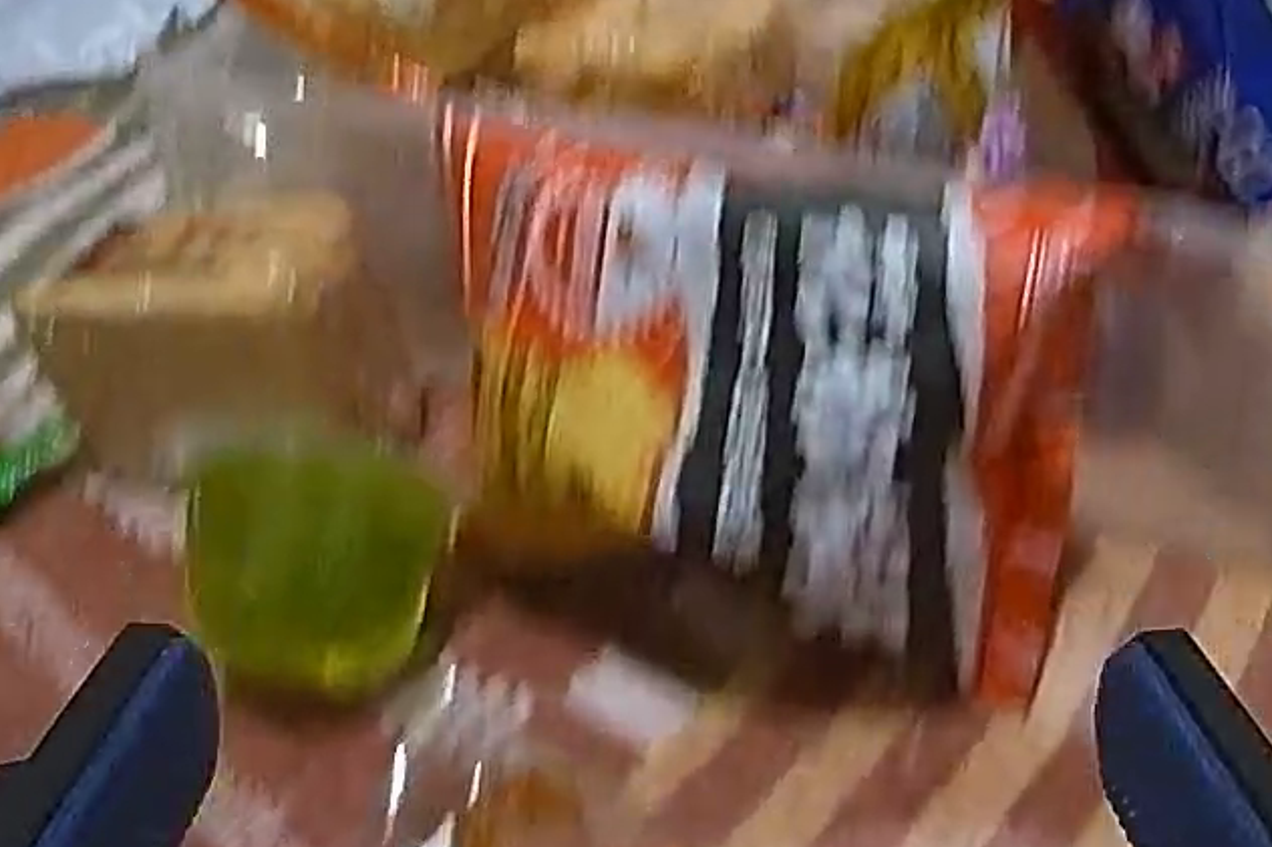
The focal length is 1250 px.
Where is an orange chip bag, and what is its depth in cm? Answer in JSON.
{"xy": [824, 393], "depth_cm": 17.9}
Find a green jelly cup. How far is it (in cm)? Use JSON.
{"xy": [321, 538], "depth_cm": 20.5}
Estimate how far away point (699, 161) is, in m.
0.19
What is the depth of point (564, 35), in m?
0.26
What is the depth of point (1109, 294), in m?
0.19
